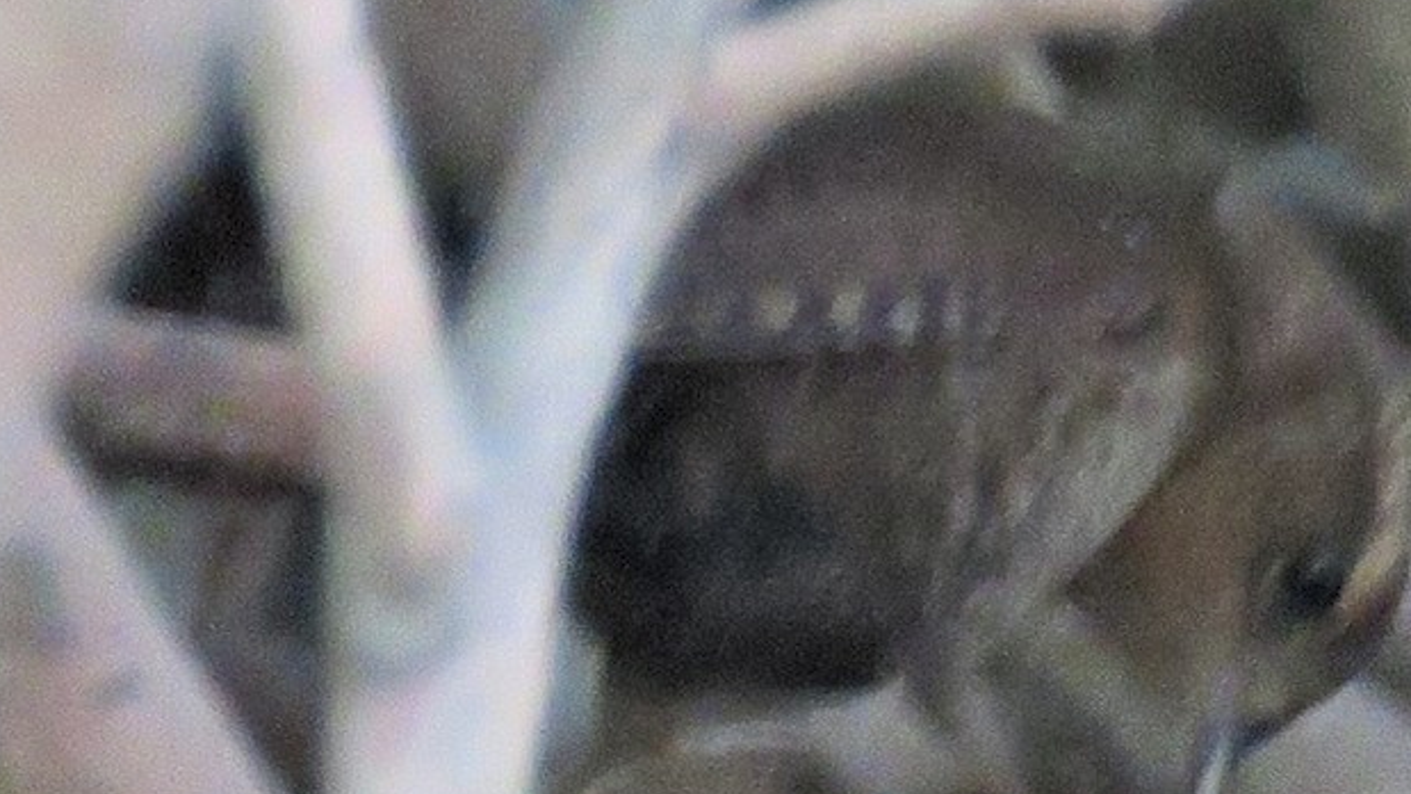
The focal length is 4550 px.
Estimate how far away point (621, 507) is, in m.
0.39
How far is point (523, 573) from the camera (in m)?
0.23
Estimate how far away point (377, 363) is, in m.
0.22
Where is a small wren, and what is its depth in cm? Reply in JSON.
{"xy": [1008, 457], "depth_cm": 39.7}
